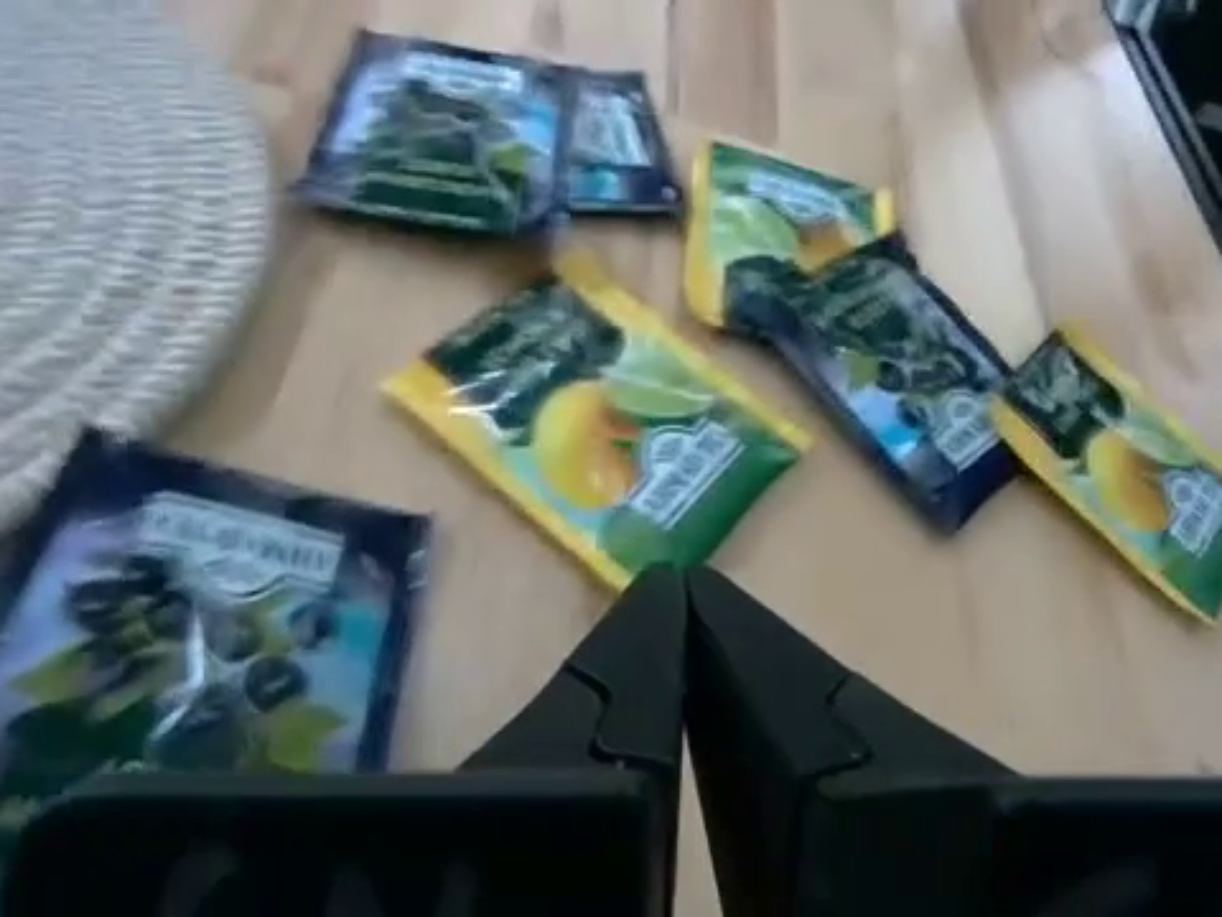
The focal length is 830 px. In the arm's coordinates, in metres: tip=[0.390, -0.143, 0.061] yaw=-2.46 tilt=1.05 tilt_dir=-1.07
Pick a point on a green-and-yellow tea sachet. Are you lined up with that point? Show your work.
Green-and-yellow tea sachet: at (619, 436)
Spot straight below the gripper: (595, 732)
Error right in the picture ≈ 0.003 m
Error up in the picture ≈ 0.067 m
Picture right, in the arm's axes = (cos(yaw), sin(yaw)) = (cos(-2.46), sin(-2.46)) = (-0.777, -0.630)
Picture up, in the arm's axes = (-sin(yaw), cos(yaw)) = (0.630, -0.777)
Move = error right × picture right + error up × picture up = 0.003 × (-0.777, -0.630) + 0.067 × (0.630, -0.777) = (0.040, -0.054) m
Target = tip + move = (0.390, -0.143) + (0.040, -0.054) = (0.430, -0.197) m
Length of the move = √(0.040² + (-0.054)²) = 0.067 m
Lined up (within 0.02 m)? 0.067 ≥ 0.02, so no
